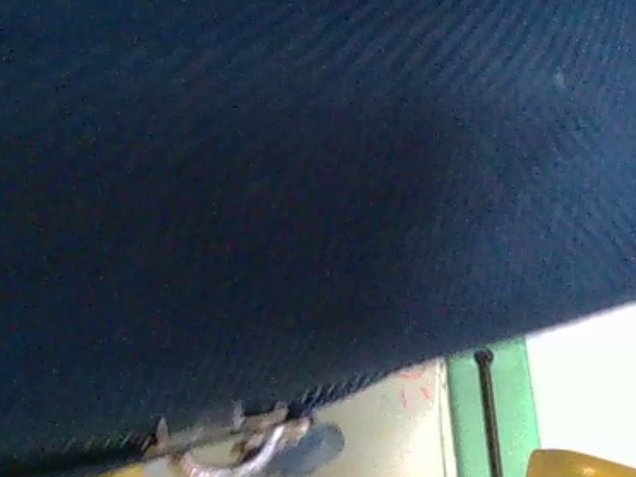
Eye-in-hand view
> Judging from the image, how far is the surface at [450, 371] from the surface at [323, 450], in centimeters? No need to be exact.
Around 4 centimeters, point to point.
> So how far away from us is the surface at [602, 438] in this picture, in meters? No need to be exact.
I'd estimate 0.17 meters.
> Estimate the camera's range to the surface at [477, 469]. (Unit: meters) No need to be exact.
Close to 0.16 meters.
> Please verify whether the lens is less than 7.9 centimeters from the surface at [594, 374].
no
